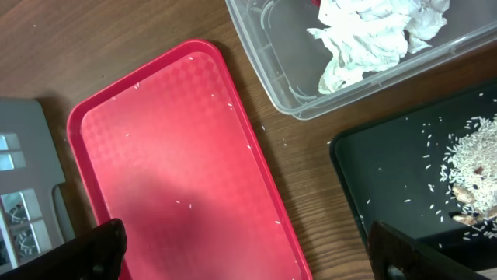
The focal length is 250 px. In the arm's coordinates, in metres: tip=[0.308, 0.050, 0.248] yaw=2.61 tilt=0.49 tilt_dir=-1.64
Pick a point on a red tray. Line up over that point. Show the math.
Red tray: at (172, 162)
Where the gripper would land: (290, 165)
Gap right in the picture ≈ -0.180 m
Gap up in the picture ≈ 0.000 m
Picture right, in the arm's axes = (cos(yaw), sin(yaw)) = (cos(2.61), sin(2.61)) = (-0.862, 0.507)
Picture up, in the arm's axes = (-sin(yaw), cos(yaw)) = (-0.507, -0.862)
Move = gap right × picture right + gap up × picture up = -0.180 × (-0.862, 0.507) + 0.000 × (-0.507, -0.862) = (0.155, -0.091) m
New position = tip + move = (0.308, 0.050) + (0.155, -0.091) = (0.463, -0.041) m
Length of the move = √(0.155² + (-0.091)²) = 0.180 m
Lined up before the move (within 0.02 m)? 0.180 ≥ 0.02, so no
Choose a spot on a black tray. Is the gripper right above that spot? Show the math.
Black tray: at (378, 150)
Where the gripper would land: (290, 165)
Gap right in the picture ≈ 0.112 m
Gap up in the picture ≈ 0.023 m
Picture right, in the arm's axes = (cos(yaw), sin(yaw)) = (cos(2.61), sin(2.61)) = (-0.862, 0.507)
Picture up, in the arm's axes = (-sin(yaw), cos(yaw)) = (-0.507, -0.862)
Move = gap right × picture right + gap up × picture up = 0.112 × (-0.862, 0.507) + 0.023 × (-0.507, -0.862) = (-0.108, 0.037) m
New position = tip + move = (0.308, 0.050) + (-0.108, 0.037) = (0.200, 0.087) m
Length of the move = √((-0.108)² + 0.037²) = 0.114 m
Lined up (within 0.02 m)? 0.114 ≥ 0.02, so no
